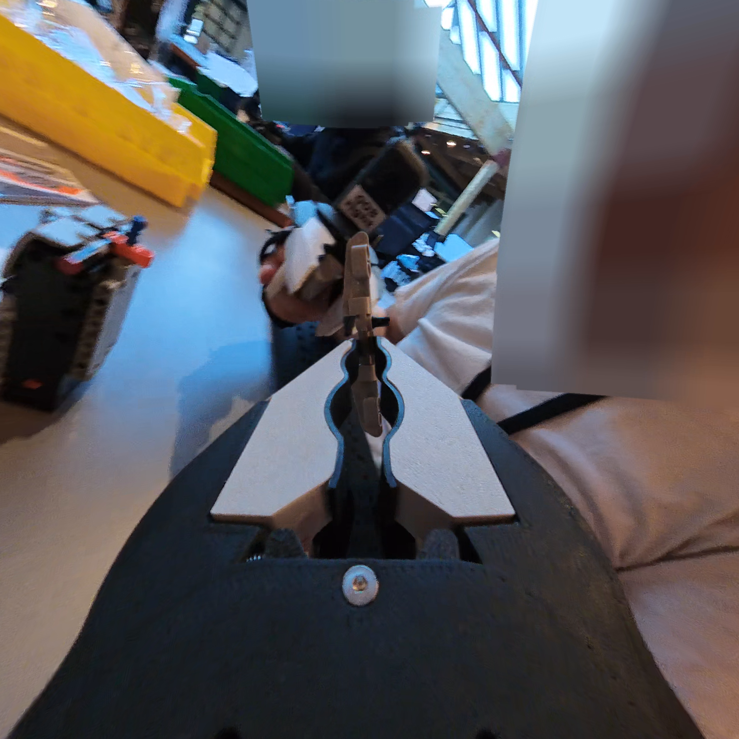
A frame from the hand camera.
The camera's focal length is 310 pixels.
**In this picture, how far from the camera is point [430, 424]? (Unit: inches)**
3.4

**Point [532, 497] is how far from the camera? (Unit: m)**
0.067

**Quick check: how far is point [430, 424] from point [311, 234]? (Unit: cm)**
18.4

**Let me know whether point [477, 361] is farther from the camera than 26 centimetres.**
Yes.

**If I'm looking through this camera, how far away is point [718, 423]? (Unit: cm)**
20.8

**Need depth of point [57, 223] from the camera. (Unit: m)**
0.147

